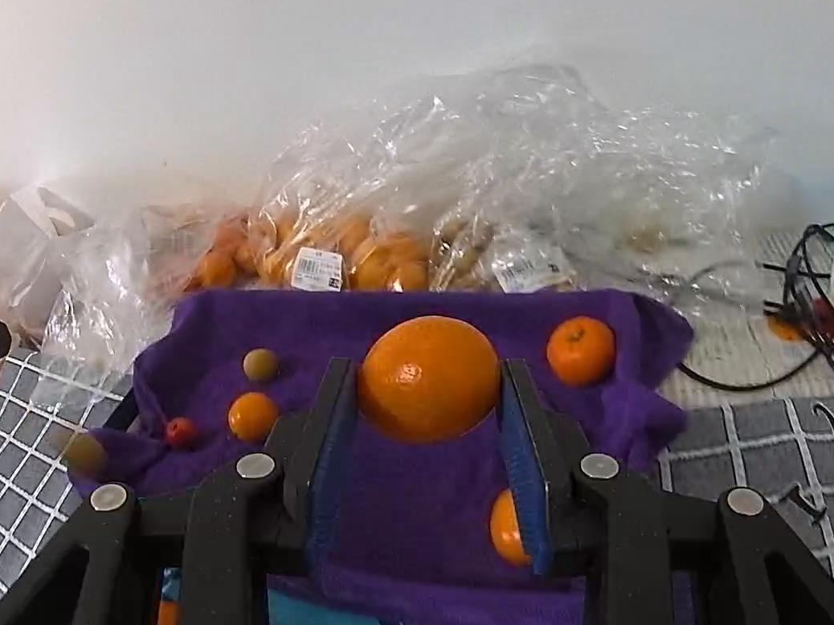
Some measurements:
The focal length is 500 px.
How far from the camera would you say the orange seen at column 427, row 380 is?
0.104 m
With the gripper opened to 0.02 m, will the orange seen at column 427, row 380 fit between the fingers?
No
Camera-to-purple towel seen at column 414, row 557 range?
0.210 m
